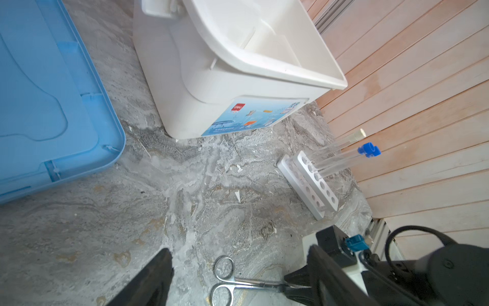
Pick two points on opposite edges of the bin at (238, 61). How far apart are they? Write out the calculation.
Real size ~ 33.8 cm
Opposite edges: (143, 72), (325, 45)
Size in pixels = sqrt((325 - 143)**2 + (72 - 45)**2) = 184 px
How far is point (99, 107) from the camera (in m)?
0.212
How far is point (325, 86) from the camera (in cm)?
25.7
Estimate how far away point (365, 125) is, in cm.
65.4
